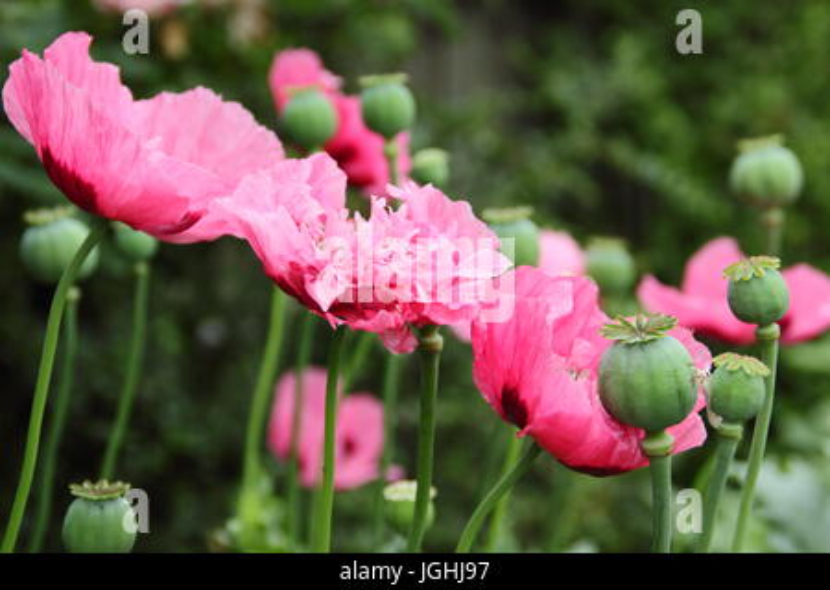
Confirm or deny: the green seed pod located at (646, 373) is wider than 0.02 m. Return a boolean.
True
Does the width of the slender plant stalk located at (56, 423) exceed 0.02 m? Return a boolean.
False
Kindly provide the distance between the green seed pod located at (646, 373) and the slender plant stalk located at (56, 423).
0.363 m
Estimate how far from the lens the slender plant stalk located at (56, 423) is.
0.935 m
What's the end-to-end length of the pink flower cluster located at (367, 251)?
0.101 m
